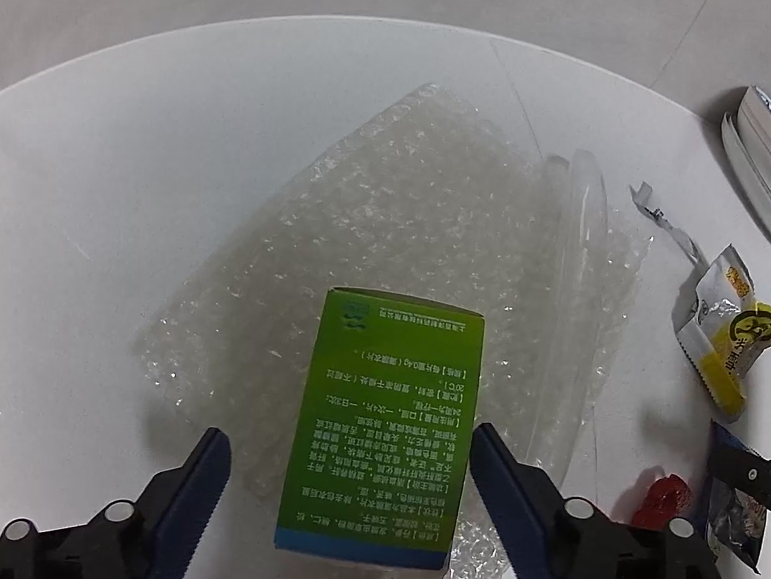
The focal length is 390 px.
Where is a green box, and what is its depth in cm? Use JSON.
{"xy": [378, 457], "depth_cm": 9.6}
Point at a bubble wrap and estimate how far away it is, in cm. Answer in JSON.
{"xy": [424, 202], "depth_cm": 18.1}
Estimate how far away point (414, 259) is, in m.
0.172
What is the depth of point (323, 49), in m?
0.223
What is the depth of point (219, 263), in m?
0.169
